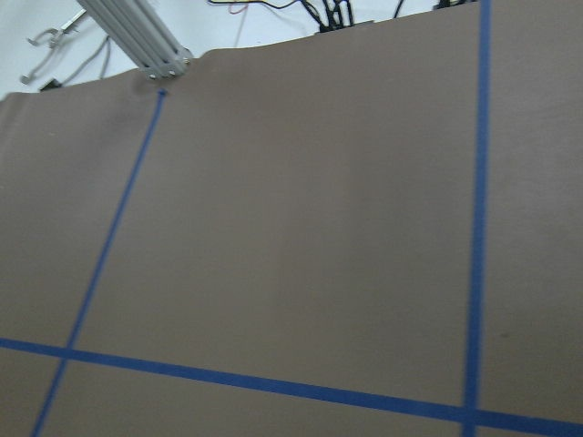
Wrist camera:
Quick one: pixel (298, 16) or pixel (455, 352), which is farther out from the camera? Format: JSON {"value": "pixel (298, 16)"}
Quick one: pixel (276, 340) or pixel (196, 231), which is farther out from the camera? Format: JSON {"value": "pixel (196, 231)"}
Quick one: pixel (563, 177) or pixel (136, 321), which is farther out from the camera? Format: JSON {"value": "pixel (136, 321)"}
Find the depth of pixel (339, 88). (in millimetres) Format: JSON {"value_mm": 461}
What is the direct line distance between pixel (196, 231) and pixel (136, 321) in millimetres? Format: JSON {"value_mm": 110}
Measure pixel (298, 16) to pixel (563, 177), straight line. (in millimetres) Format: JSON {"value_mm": 520}
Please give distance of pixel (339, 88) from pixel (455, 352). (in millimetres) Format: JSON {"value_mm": 292}
